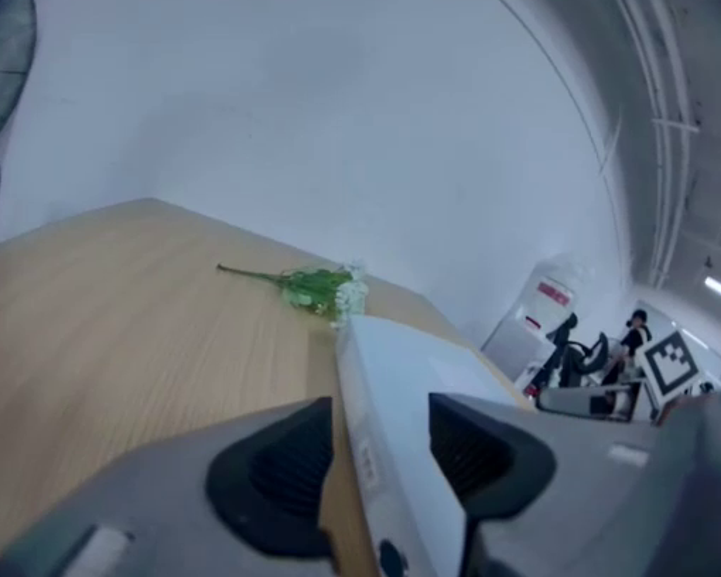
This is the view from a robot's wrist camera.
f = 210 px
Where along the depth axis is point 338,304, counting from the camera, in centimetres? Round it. 33 cm
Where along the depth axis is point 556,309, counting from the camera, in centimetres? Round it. 89 cm
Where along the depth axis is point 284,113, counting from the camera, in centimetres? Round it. 47 cm
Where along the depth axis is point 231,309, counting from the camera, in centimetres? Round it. 26 cm
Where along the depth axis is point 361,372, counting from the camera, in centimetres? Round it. 20 cm
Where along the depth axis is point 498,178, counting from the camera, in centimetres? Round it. 72 cm
